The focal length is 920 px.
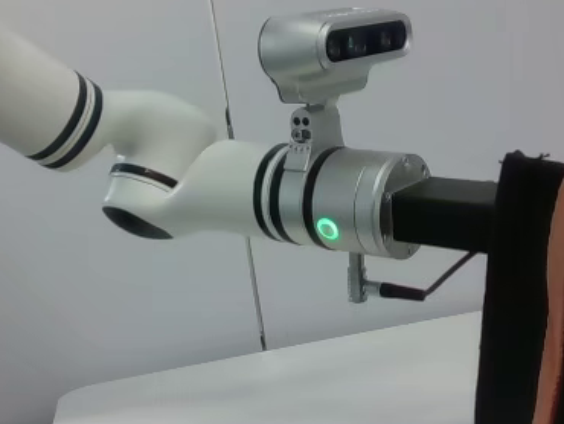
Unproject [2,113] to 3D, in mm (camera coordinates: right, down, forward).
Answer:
(-162, -57, 532)

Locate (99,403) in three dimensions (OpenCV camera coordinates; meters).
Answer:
(-0.161, 0.169, 0.814)

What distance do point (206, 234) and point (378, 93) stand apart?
20.8cm

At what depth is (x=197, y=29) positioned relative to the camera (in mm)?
831

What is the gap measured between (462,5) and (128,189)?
422 millimetres

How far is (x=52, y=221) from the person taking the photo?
0.84m

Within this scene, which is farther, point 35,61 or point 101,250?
point 101,250

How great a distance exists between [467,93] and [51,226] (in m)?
0.41

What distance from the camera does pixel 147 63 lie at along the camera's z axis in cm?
82.9

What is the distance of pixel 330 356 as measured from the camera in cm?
84.1

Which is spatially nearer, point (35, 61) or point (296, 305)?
point (35, 61)

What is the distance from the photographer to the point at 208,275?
2.835ft

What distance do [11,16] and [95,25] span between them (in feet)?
0.24

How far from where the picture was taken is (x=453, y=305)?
90.4 centimetres

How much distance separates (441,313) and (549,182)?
618 millimetres

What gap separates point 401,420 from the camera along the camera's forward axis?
680mm

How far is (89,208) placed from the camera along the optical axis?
0.84 metres

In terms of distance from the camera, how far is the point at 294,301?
2.881 ft

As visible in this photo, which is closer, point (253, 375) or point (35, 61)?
point (35, 61)

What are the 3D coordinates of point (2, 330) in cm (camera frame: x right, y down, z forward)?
(-25.8, 10.9, 85.0)

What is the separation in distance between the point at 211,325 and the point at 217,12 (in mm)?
290
